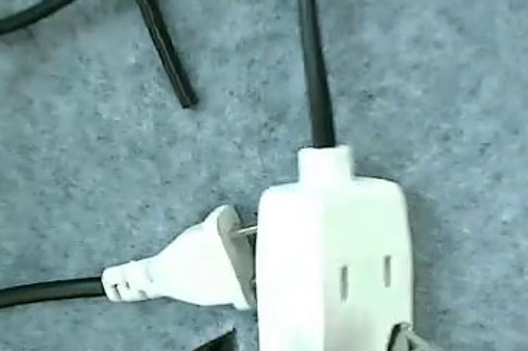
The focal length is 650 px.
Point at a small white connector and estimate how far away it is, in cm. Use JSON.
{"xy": [334, 269], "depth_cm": 13.0}
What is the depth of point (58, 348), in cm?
18.4
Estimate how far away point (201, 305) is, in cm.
16.8
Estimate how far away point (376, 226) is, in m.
0.134
